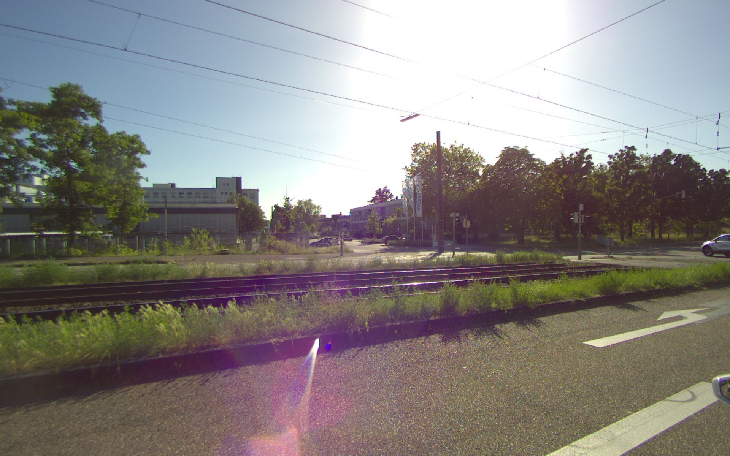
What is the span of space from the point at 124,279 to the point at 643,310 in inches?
483

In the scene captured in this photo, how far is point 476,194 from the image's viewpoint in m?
51.5

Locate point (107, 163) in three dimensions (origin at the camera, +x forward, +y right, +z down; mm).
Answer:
(23365, -16223, -4049)

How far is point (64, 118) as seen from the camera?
21.2 meters

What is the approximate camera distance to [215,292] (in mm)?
8462

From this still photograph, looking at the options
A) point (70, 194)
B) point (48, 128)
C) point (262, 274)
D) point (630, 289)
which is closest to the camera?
point (630, 289)

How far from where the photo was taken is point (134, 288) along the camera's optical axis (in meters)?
9.62

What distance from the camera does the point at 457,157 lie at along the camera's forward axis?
65588mm

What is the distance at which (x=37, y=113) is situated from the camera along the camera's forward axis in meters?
20.6

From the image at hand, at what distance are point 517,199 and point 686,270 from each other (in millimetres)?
35086

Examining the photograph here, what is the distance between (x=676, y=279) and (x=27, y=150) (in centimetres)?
2858

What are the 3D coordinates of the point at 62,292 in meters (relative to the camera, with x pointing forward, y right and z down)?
(8.88, -7.23, 1.40)

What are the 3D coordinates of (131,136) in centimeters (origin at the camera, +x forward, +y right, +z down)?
(2472, -1558, -601)

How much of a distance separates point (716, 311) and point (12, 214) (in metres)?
53.0

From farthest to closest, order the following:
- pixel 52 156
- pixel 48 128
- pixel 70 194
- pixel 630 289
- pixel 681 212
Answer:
pixel 681 212 → pixel 70 194 → pixel 48 128 → pixel 52 156 → pixel 630 289

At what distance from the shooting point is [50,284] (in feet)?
30.8

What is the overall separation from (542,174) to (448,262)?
3874 centimetres

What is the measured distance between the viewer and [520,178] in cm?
4710

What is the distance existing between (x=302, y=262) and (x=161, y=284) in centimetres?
493

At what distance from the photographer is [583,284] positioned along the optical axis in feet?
28.3

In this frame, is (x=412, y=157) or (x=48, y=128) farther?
(x=412, y=157)

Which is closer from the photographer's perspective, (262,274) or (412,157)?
(262,274)

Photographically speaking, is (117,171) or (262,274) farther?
(117,171)
